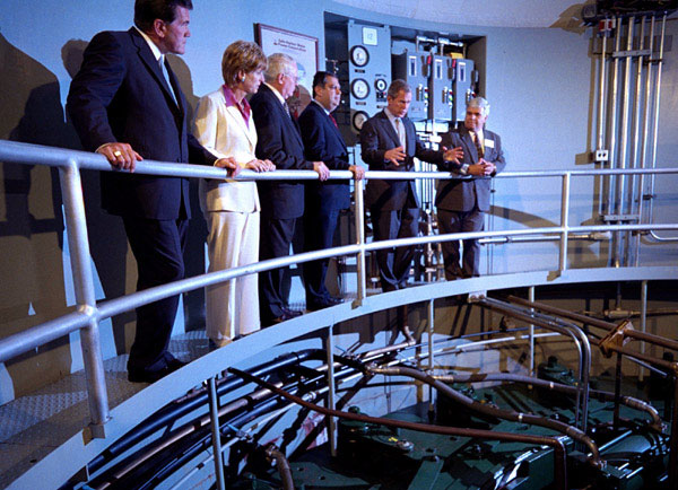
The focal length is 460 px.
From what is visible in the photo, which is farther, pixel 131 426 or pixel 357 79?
pixel 357 79

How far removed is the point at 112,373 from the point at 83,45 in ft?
6.10

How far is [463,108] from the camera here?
5.44 m

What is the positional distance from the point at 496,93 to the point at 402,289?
11.0 ft

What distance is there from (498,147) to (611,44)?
2.57 meters

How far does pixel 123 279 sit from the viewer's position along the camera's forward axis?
2.82 meters

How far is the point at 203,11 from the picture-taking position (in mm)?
3266

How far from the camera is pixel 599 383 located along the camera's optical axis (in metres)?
4.41

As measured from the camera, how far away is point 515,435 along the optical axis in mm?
2174

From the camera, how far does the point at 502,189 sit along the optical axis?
5.53m

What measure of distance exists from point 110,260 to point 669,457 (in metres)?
3.61

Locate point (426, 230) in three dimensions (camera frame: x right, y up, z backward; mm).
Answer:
(943, 152, -4953)

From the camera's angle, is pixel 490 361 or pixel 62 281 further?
pixel 490 361

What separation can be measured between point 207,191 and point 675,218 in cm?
565

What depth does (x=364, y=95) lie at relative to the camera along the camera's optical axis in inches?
198

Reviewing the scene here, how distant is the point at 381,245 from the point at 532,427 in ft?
6.34

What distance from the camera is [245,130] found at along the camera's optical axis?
256 cm

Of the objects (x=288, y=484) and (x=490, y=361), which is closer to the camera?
(x=288, y=484)

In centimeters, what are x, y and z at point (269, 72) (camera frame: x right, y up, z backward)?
(-43, 107, -286)

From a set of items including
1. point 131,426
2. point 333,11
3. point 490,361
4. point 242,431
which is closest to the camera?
point 131,426

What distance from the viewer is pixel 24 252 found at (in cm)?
226

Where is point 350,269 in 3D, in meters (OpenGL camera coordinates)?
(0.12, -0.25, -4.73)

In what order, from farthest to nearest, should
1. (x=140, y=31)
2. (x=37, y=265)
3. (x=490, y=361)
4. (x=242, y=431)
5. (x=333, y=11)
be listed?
(x=490, y=361) → (x=333, y=11) → (x=242, y=431) → (x=37, y=265) → (x=140, y=31)
